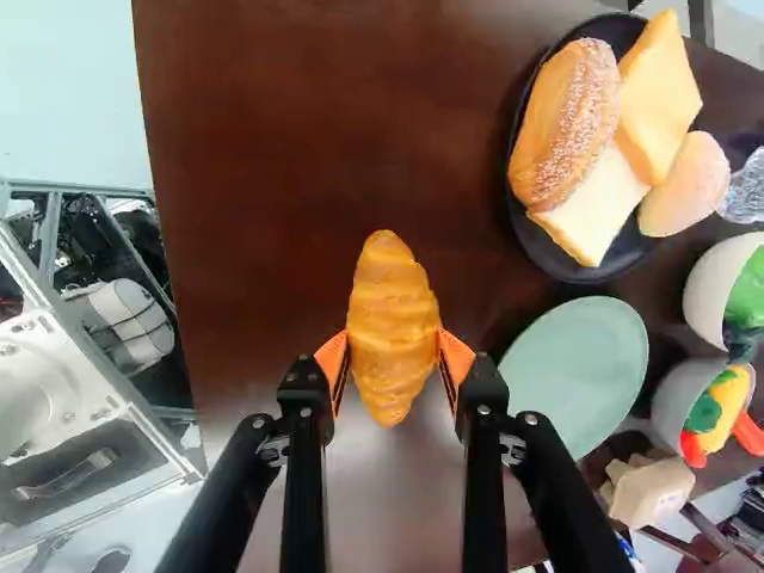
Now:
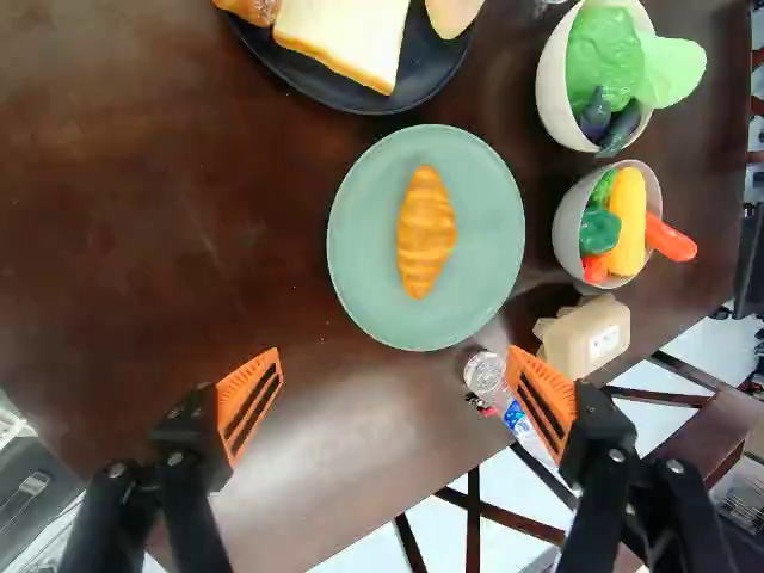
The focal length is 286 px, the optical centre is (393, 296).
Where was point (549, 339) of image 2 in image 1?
[623, 487]
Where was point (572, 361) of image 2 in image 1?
[639, 512]
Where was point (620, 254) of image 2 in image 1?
[712, 436]
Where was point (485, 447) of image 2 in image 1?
[526, 556]
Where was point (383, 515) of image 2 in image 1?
out of view
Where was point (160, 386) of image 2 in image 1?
hidden
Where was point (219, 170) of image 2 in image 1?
[440, 295]
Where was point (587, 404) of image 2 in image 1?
moved
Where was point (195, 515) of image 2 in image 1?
on the gripper
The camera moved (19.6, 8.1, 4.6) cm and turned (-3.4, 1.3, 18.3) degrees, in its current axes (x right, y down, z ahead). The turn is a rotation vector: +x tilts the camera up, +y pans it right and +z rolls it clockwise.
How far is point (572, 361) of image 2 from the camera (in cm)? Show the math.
Match in image 1: (639, 512)
Lens distortion: too large to triangulate
Depth: about 40.8 cm
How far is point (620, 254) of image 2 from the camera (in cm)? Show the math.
Match in image 1: (712, 436)
Lens distortion: too large to triangulate
Depth: about 38.5 cm
